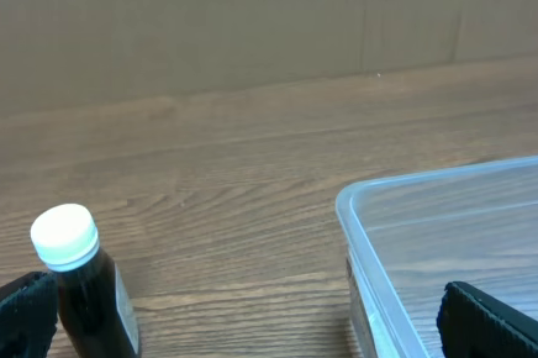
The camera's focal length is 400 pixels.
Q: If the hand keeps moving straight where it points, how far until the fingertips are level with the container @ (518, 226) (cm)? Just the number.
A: 14.7
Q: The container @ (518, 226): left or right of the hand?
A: right
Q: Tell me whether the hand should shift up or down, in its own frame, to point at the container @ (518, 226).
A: down
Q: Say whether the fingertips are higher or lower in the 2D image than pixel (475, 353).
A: Higher
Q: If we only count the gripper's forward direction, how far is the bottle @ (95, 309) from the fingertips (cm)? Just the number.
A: 8.1
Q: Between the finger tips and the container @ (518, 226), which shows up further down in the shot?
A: The finger tips
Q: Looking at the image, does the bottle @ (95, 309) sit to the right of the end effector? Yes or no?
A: No
